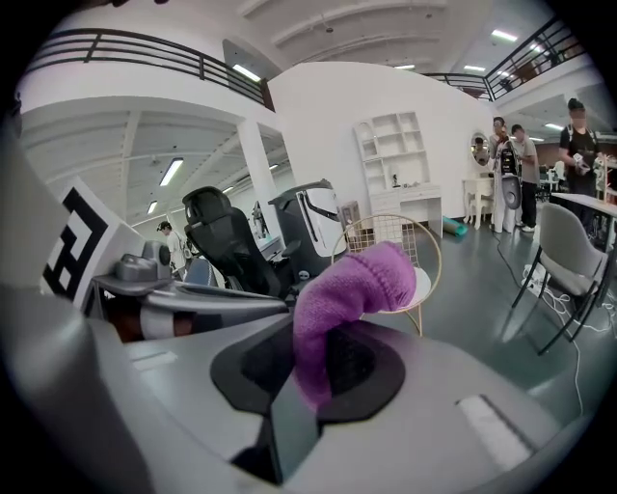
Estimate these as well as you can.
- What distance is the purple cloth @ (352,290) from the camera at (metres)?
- 0.08 m
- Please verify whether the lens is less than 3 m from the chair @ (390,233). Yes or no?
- Yes
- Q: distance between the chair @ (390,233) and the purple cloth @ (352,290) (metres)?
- 2.14 m
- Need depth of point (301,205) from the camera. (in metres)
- 1.48 m
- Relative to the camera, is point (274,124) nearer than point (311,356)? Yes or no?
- No
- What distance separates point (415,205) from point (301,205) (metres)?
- 1.99 m
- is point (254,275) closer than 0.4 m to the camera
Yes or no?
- No
